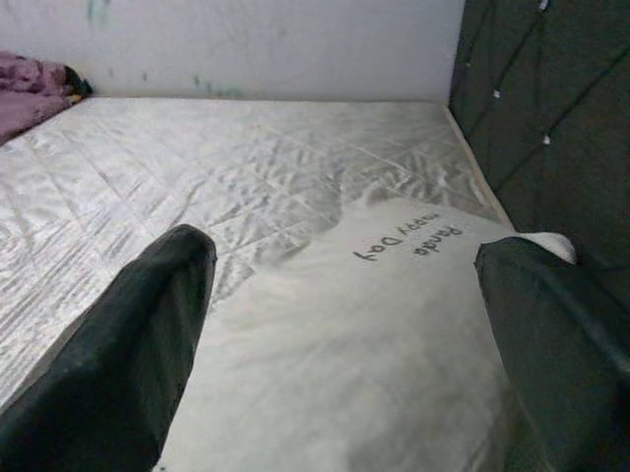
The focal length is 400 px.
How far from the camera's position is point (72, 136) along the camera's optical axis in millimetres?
1143

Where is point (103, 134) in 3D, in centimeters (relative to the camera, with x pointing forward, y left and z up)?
(114.9, 61.5, 28.5)

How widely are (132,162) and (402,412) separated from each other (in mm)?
926

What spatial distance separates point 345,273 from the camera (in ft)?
1.402

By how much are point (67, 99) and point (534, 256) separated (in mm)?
1588

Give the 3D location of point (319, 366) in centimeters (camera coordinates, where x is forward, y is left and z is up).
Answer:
(33.5, -0.3, -11.2)

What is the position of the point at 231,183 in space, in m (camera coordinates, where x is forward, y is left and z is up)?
(0.908, 0.192, 0.112)

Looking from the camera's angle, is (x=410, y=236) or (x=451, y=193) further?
(x=451, y=193)

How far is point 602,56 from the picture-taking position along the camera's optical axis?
50.1cm

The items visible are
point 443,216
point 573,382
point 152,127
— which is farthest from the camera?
point 152,127

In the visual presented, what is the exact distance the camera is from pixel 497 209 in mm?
792

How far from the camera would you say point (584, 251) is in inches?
20.58

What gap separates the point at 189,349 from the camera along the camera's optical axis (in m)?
0.086

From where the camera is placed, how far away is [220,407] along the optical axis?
0.317m

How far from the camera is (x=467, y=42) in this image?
1.084 meters

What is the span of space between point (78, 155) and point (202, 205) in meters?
0.457

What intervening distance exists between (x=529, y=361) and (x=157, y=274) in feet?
0.247

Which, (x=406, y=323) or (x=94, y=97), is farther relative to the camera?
(x=94, y=97)

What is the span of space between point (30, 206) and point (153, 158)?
289mm

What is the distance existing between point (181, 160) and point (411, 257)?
0.742 metres

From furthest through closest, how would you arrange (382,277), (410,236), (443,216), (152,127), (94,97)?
(94,97) → (152,127) → (443,216) → (410,236) → (382,277)

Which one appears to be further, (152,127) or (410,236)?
(152,127)

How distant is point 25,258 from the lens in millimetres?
714
